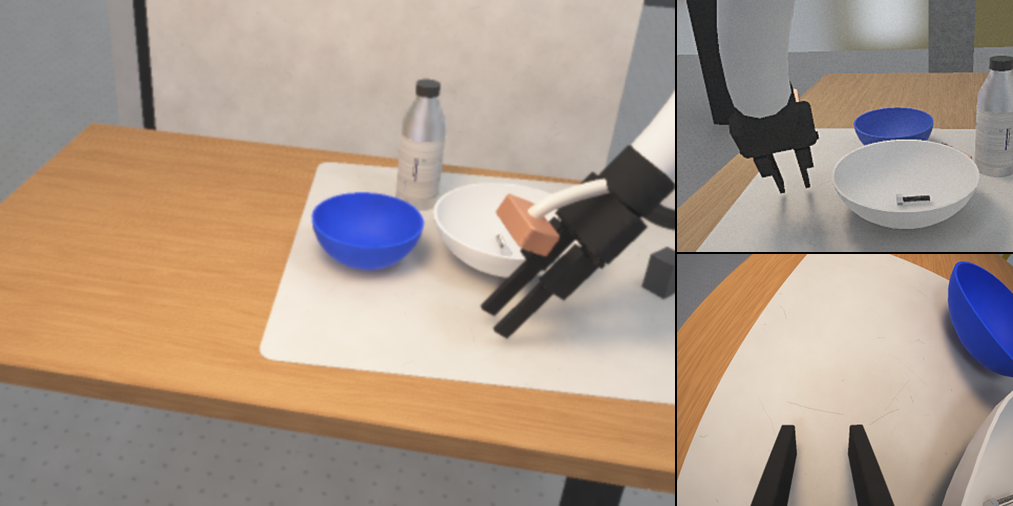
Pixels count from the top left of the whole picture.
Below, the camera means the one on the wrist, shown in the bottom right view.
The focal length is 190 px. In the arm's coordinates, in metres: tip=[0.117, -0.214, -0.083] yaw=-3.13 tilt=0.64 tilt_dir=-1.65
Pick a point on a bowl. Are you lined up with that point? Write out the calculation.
Bowl: pixel (996, 318)
Going straight down, the gripper lands at: (820, 441)
Offset right in the picture ≈ 0.206 m
Offset up in the picture ≈ 0.113 m
Picture right, in the arm's axes = (cos(yaw), sin(yaw)) = (cos(-3.13), sin(-3.13)) = (-1.000, -0.012)
Picture up, in the arm's axes = (-sin(yaw), cos(yaw)) = (0.012, -1.000)
Move = offset right × picture right + offset up × picture up = 0.206 × (-1.000, -0.012) + 0.113 × (0.012, -1.000) = (-0.205, -0.115) m
New position = tip + move = (0.117, -0.214) + (-0.205, -0.115) = (-0.088, -0.329) m
Distance to move = √((-0.205)² + (-0.115)²) = 0.235 m
Lined up (within 0.02 m)? 0.235 ≥ 0.02, so no
